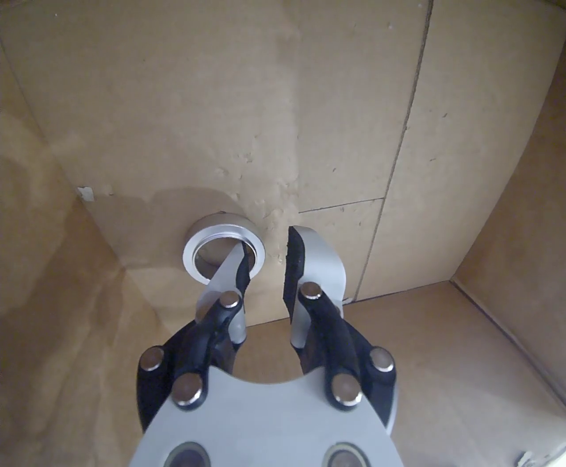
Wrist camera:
From the lens, pixel (86, 316) is about 9 centimetres away.
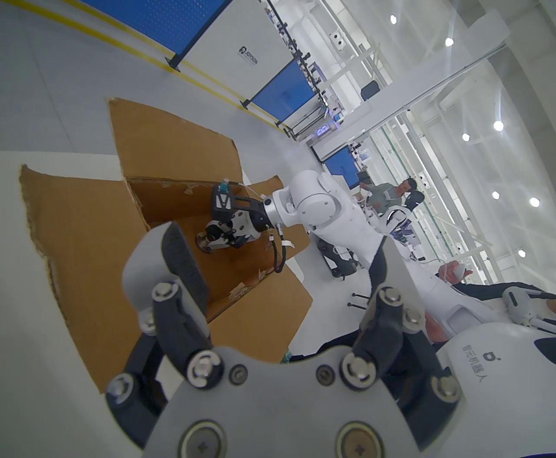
From the lens, pixel (190, 19) is about 165 centimetres away.
